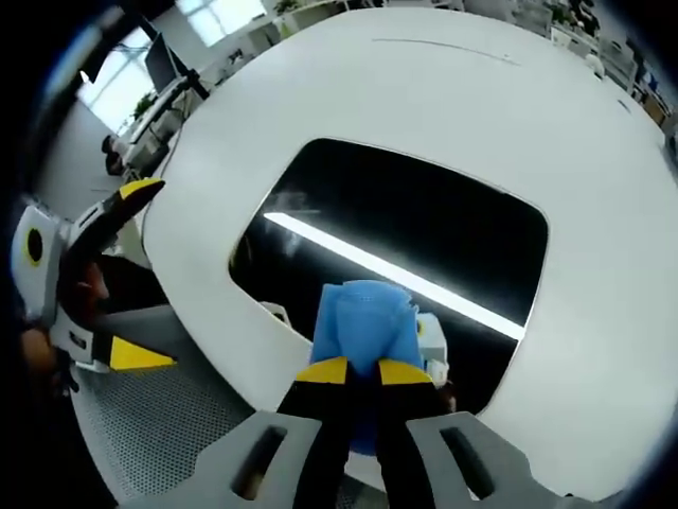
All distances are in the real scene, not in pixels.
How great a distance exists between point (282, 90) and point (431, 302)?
37.8cm

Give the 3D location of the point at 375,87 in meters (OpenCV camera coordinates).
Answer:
(0.029, -0.215, 0.220)

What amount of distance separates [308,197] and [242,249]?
0.244 feet

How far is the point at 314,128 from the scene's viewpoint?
21.5 cm

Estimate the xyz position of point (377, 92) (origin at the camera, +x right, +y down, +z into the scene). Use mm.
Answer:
(31, -200, 214)

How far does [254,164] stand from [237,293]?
0.476 ft

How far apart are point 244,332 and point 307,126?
0.729 feet

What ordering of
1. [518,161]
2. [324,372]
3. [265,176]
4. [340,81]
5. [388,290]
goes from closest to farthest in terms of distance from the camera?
[324,372] < [388,290] < [518,161] < [265,176] < [340,81]

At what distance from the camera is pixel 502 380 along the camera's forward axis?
10.0 centimetres

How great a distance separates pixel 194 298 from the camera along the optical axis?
18.7cm

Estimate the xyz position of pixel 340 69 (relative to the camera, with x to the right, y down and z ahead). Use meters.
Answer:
(-0.019, -0.301, 0.261)

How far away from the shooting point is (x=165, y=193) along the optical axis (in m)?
0.286

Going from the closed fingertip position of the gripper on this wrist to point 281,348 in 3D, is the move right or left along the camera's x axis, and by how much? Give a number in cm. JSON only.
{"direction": "left", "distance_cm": 6.3}

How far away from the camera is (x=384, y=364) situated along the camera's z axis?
95 millimetres

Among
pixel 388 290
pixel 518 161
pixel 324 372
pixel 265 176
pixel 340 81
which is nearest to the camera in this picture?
pixel 324 372

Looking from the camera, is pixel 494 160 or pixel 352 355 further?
pixel 494 160

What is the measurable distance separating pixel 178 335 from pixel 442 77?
1.460ft

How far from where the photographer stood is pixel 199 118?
374mm

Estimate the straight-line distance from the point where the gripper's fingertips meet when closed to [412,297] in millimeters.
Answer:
41

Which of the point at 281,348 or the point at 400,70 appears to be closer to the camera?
the point at 281,348

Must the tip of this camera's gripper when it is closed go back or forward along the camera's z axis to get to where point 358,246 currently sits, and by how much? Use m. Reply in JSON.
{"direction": "forward", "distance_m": 0.025}

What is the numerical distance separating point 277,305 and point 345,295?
0.073m

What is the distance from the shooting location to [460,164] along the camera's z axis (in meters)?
0.157

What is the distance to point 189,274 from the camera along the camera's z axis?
19.9cm

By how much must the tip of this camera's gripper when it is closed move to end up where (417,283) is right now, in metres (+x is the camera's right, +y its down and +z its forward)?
(0.029, -0.040, 0.006)

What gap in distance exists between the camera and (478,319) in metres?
0.117

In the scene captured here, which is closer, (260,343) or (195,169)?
(260,343)
